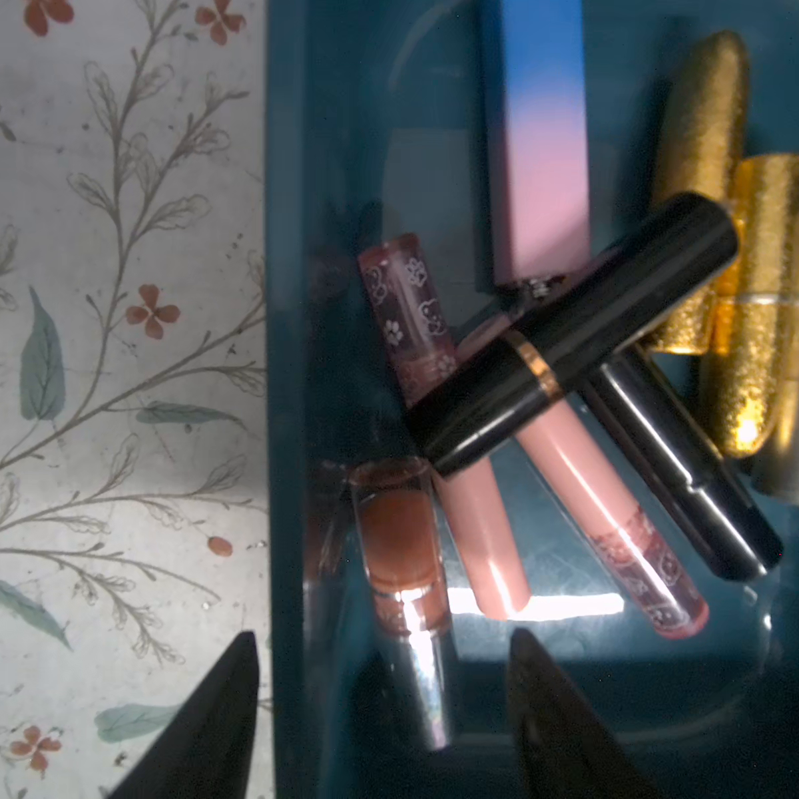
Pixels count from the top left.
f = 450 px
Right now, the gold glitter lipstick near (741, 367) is 4.5 in from the gripper tips.
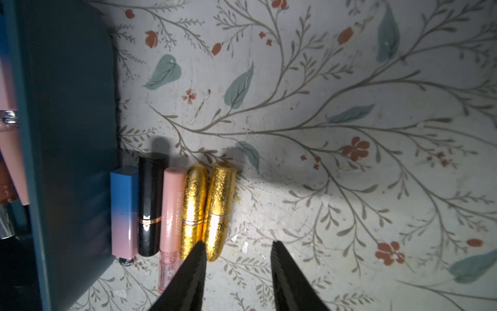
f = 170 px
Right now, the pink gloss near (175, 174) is 2.8 in from the gripper tips.
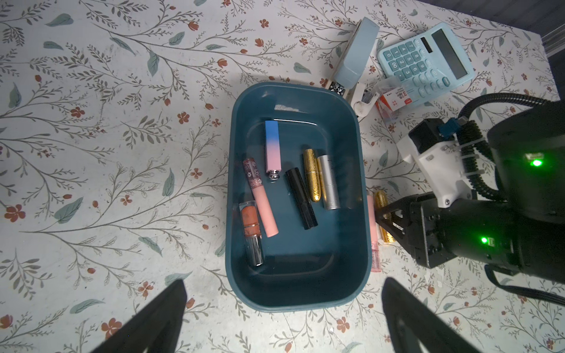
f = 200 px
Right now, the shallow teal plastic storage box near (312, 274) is 7.6 in from the gripper tips.
